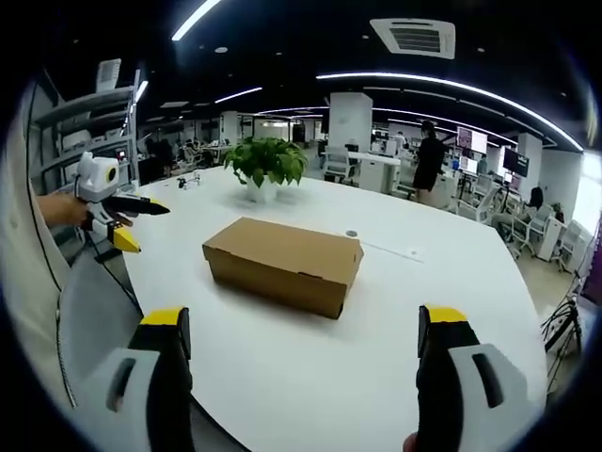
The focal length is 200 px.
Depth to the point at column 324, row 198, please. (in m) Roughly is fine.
~0.96 m

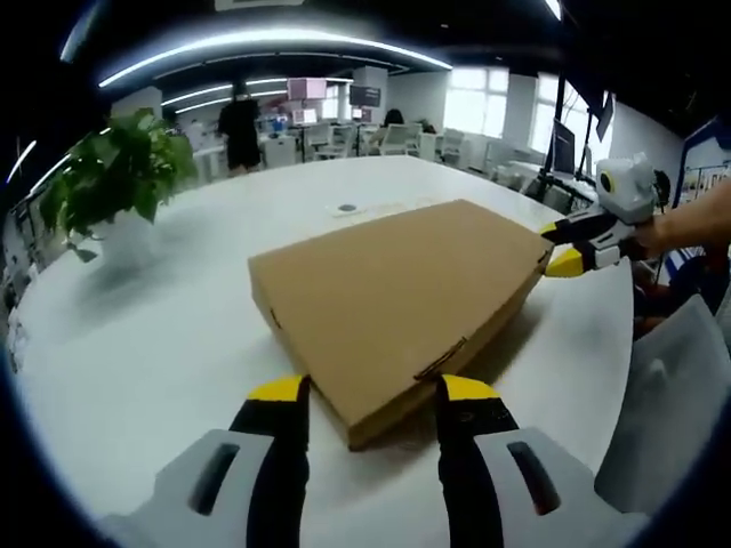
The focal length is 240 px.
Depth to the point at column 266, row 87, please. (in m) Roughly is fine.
~4.11 m

